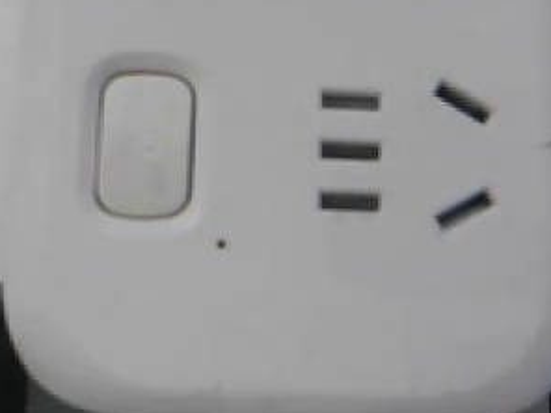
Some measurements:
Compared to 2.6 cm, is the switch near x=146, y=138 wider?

no

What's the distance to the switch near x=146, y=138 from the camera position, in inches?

4.3

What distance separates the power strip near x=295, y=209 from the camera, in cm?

10.9

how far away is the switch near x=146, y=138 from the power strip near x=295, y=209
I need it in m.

0.020

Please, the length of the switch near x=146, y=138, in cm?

1.7

